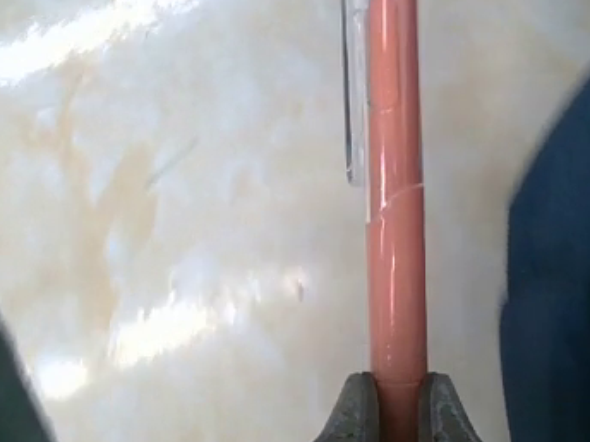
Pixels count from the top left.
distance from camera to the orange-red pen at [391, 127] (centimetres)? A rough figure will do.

13

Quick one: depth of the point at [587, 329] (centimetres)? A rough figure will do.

14

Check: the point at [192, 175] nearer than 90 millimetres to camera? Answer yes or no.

No

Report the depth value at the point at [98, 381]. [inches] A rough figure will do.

8

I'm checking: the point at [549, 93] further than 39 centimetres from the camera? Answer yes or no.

No

